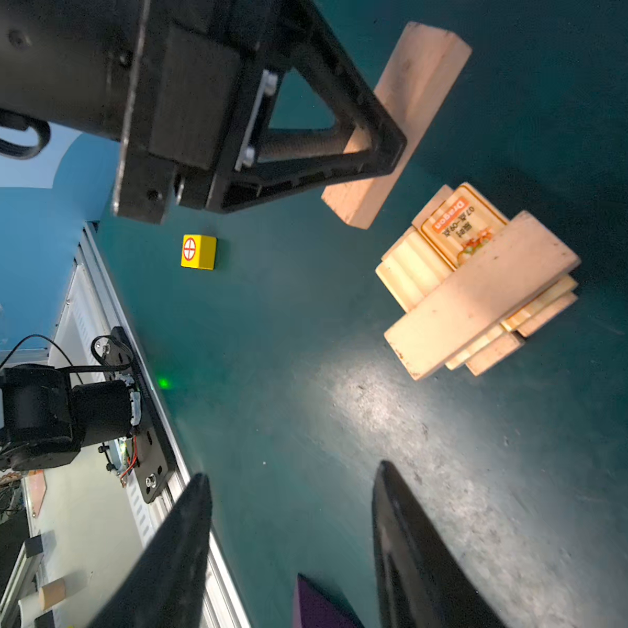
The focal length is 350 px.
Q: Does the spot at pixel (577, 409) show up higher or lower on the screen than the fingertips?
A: The spot at pixel (577, 409) is higher in the picture.
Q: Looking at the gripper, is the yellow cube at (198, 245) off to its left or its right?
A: For alignment with the yellow cube at (198, 245), the direction of travel is left.
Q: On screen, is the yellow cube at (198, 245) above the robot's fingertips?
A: Yes.
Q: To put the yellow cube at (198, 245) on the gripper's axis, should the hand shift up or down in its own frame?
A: To aim directly at the yellow cube at (198, 245), the end effector must shift, in its own frame, down.
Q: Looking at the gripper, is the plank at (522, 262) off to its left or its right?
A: For alignment with the plank at (522, 262), the direction of travel is right.
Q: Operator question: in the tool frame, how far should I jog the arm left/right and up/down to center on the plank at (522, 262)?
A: To center the plank at (522, 262) on the tool axis, the gripper moves 0.094 metres to the right and 0.036 metres up.
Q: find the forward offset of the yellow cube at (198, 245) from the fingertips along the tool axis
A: Ignoring sideways offset, the yellow cube at (198, 245) is ahead of the fingertips along the approach axis by 0.248 metres.
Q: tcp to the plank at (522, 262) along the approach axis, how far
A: Depth-wise, along the approach, the plank at (522, 262) lies in front of the fingers by 0.059 metres.
